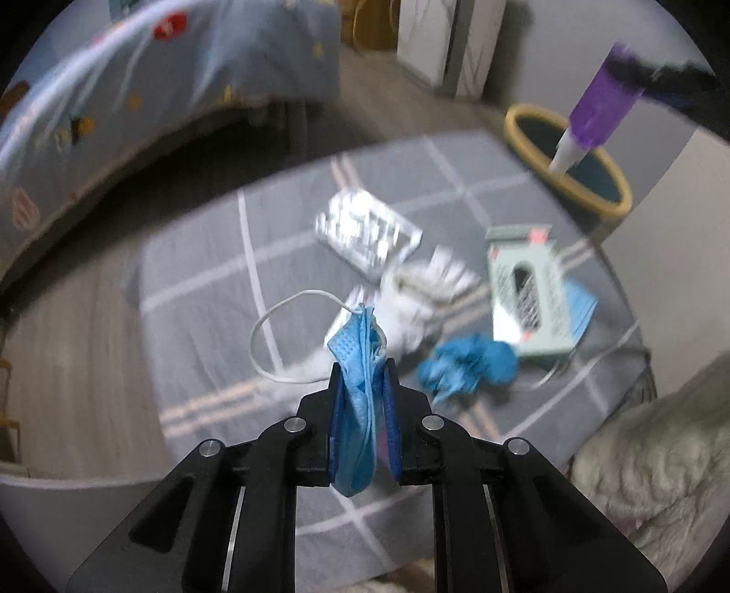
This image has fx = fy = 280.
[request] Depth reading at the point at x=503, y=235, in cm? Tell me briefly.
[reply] About 25.6 cm from the camera.
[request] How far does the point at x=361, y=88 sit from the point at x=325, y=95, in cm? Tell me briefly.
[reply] Just about 52.0 cm.
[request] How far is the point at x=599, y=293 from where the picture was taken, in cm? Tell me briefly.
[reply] 24.6 cm from the camera.
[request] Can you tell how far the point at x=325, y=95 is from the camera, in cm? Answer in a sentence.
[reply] I'd say 49.5 cm.
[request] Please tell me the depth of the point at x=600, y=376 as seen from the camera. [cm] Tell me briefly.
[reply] About 20.8 cm.
